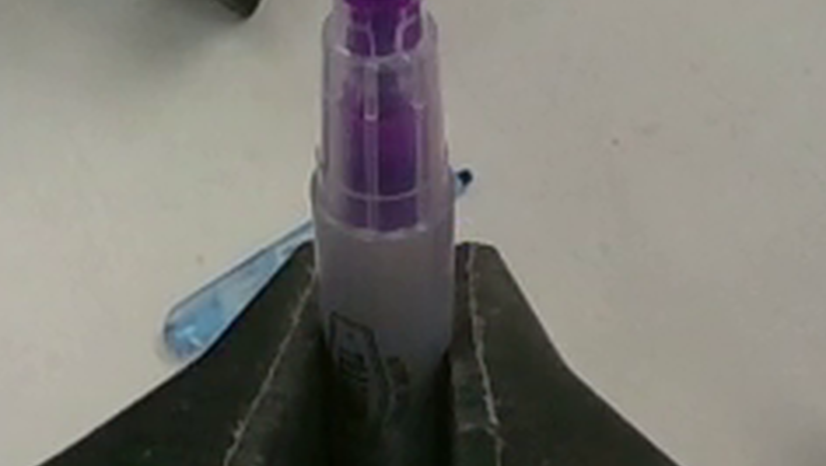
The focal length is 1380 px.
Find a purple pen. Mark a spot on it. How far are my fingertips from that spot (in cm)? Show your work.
Where the fingertips would meet: pixel (398, 278), depth: about 14.9 cm
Purple pen: pixel (379, 173), depth: about 10.1 cm
Forward = object depth - fingertip depth = 10.1 - 14.9 = -4.8 cm
Right of the fingertips: about 0.1 cm
Down from the fingertips: about -1.3 cm
Straight-line distance = sqrt(forward^2 + right^2 + down^2) = sqrt((-4.8)^2 + 0.1^2 + (-1.3)^2) = 5.0 cm
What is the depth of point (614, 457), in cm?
8.9
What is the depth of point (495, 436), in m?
0.09
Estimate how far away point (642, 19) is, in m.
0.53
